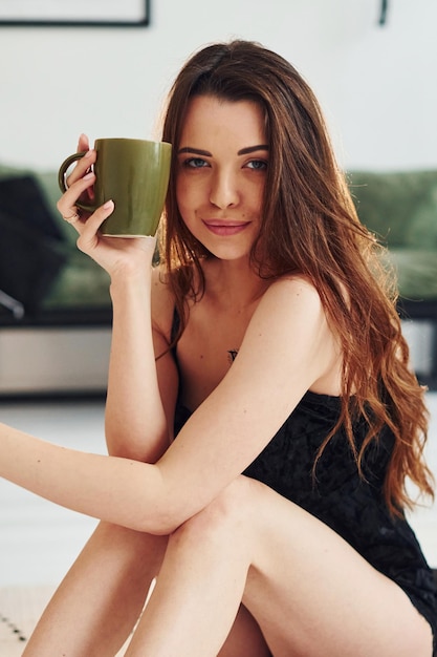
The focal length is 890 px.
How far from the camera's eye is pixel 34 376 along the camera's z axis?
11.3 feet

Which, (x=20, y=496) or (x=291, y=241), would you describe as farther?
(x=20, y=496)

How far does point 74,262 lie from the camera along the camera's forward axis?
316 centimetres

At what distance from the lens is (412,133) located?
3.84 m

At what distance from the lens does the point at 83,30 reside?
3.62m

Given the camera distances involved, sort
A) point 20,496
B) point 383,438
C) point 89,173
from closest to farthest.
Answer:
point 89,173 → point 383,438 → point 20,496

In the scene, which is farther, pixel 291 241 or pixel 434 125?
pixel 434 125

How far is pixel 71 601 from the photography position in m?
1.17

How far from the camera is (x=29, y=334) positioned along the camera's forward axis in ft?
11.3

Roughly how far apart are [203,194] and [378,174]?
7.90ft

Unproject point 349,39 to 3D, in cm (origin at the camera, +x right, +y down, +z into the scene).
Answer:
(55, -121, 375)

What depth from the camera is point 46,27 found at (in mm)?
3596

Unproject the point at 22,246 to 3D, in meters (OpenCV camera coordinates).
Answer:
(-0.68, -0.28, 3.08)

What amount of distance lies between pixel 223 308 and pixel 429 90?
2776mm

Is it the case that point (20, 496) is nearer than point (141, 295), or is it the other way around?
point (141, 295)

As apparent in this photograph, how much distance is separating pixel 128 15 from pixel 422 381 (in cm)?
188

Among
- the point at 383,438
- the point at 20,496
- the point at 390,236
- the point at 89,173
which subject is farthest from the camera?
the point at 390,236

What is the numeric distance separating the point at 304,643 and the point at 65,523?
115cm

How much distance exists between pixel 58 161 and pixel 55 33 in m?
0.51

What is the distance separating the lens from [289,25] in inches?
146

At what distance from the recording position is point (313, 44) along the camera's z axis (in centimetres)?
374

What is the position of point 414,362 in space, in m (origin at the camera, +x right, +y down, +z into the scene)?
(0.80, 0.14, 3.66)

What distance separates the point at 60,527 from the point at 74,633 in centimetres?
104
